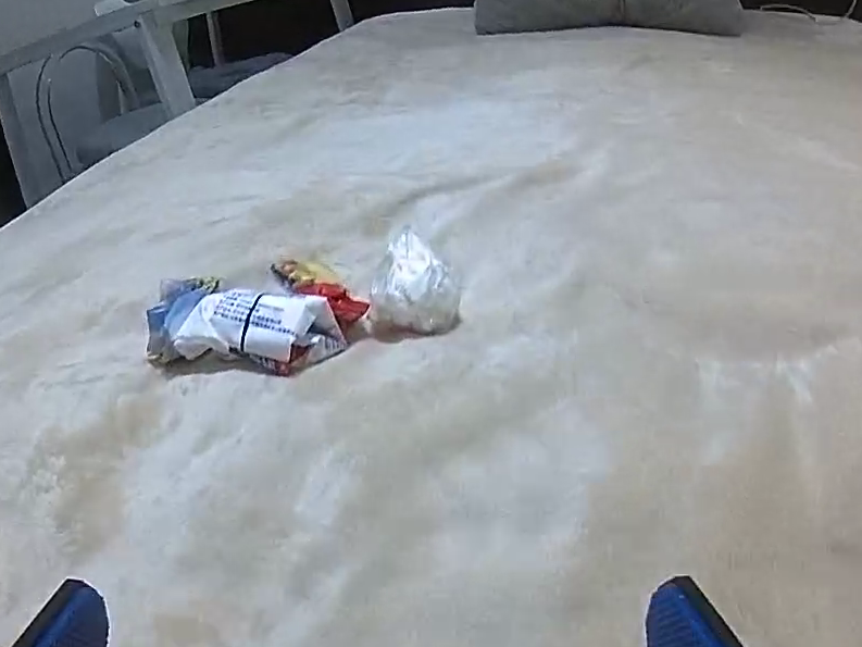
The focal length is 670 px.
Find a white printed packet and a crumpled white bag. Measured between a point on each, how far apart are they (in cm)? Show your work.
White printed packet: at (249, 325), depth ≈ 34.5 cm
Crumpled white bag: at (414, 299), depth ≈ 34.9 cm
Gap in the image plane ≈ 8.8 cm
Depth gap = 34.9 - 34.5 = 0.4 cm
Total distance = √(gap in the image plane² + depth gap²) = √(8.8² + 0.4²) = 8.8 cm
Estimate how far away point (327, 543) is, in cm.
26.3
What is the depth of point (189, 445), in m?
0.320
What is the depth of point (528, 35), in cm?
122.0
